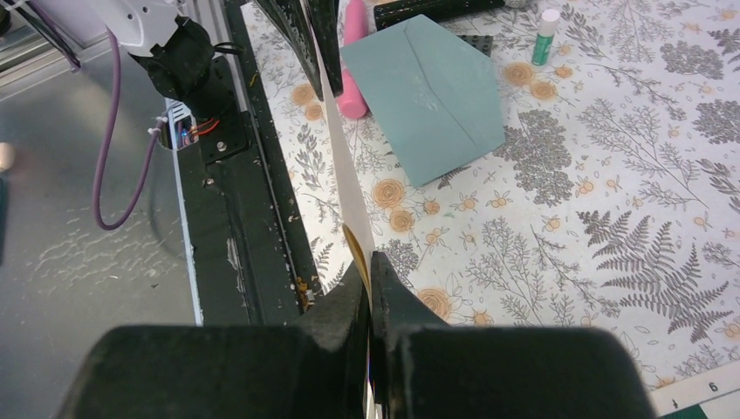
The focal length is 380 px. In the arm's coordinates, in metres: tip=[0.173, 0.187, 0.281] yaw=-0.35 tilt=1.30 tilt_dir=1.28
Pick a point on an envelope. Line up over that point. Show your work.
Envelope: at (425, 76)
Where the gripper would land: (428, 335)
Offset right in the picture ≈ 0.019 m
Offset up in the picture ≈ 0.319 m
Picture right, in the arm's axes = (cos(yaw), sin(yaw)) = (cos(-0.35), sin(-0.35)) = (0.939, -0.343)
Picture up, in the arm's axes = (-sin(yaw), cos(yaw)) = (0.343, 0.939)
Move = offset right · picture right + offset up · picture up = 0.019 · (0.939, -0.343) + 0.319 · (0.343, 0.939) = (0.127, 0.293) m
New position = tip + move = (0.173, 0.187) + (0.127, 0.293) = (0.300, 0.480) m
Distance to move = √(0.127² + 0.293²) = 0.319 m
Lined up before moving (within 0.02 m)? 0.319 ≥ 0.02, so no
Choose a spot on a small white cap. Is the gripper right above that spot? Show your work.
Small white cap: at (545, 26)
Where the gripper would land: (428, 335)
Offset right in the picture ≈ 0.161 m
Offset up in the picture ≈ 0.327 m
Picture right, in the arm's axes = (cos(yaw), sin(yaw)) = (cos(-0.35), sin(-0.35)) = (0.939, -0.343)
Picture up, in the arm's axes = (-sin(yaw), cos(yaw)) = (0.343, 0.939)
Move = offset right · picture right + offset up · picture up = 0.161 · (0.939, -0.343) + 0.327 · (0.343, 0.939) = (0.263, 0.252) m
New position = tip + move = (0.173, 0.187) + (0.263, 0.252) = (0.436, 0.439) m
Distance to move = √(0.263² + 0.252²) = 0.364 m
Lined up (within 0.02 m)? 0.364 ≥ 0.02, so no
